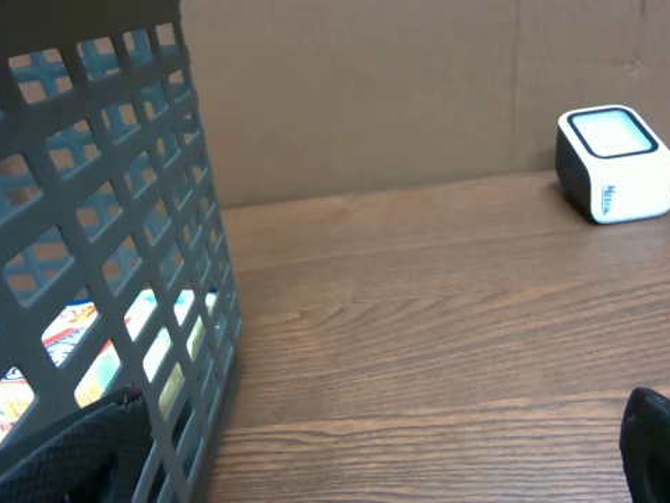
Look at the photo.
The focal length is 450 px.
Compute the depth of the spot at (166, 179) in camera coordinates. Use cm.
23.4 cm
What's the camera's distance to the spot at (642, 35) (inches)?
19.8 in
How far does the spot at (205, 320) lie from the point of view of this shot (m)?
0.282 m
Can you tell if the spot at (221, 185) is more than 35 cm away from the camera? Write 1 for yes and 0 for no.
1
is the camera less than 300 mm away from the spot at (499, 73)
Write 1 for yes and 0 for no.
0
